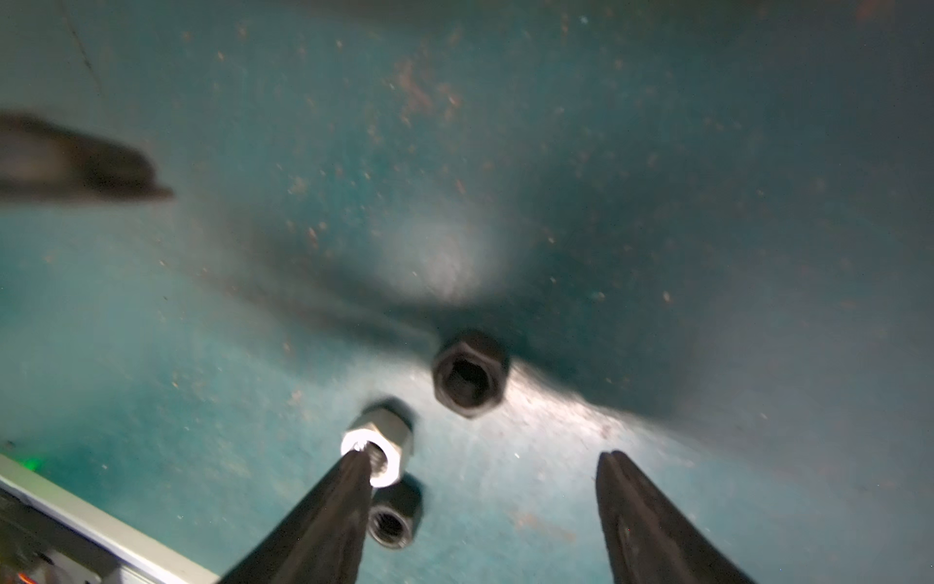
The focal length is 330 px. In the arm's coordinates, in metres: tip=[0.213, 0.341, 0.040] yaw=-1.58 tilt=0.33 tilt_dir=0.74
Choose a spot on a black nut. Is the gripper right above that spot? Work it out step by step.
Black nut: pixel (472, 363)
Where the gripper would land: (496, 415)
Error right in the image ≈ -0.008 m
Error up in the image ≈ 0.022 m
Image right, in the arm's axes = (cos(yaw), sin(yaw)) = (cos(-1.58), sin(-1.58)) = (-0.009, -1.000)
Image up, in the arm's axes = (-sin(yaw), cos(yaw)) = (1.000, -0.009)
Move = error right · image right + error up · image up = -0.008 · (-0.009, -1.000) + 0.022 · (1.000, -0.009) = (0.022, 0.008) m
New position = tip + move = (0.213, 0.341) + (0.022, 0.008) = (0.235, 0.349) m
Distance to move = √(0.022² + 0.008²) = 0.023 m
Lined up (within 0.02 m)? 0.023 ≥ 0.02, so no
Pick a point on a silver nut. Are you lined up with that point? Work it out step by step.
Silver nut: pixel (381, 434)
Where the gripper would land: (496, 415)
Error right in the image ≈ -0.042 m
Error up in the image ≈ -0.007 m
Image right, in the arm's axes = (cos(yaw), sin(yaw)) = (cos(-1.58), sin(-1.58)) = (-0.009, -1.000)
Image up, in the arm's axes = (-sin(yaw), cos(yaw)) = (1.000, -0.009)
Move = error right · image right + error up · image up = -0.042 · (-0.009, -1.000) + (-0.007) · (1.000, -0.009) = (-0.007, 0.042) m
New position = tip + move = (0.213, 0.341) + (-0.007, 0.042) = (0.206, 0.383) m
Distance to move = √((-0.007)² + 0.042²) = 0.043 m
Lined up (within 0.02 m)? 0.043 ≥ 0.02, so no
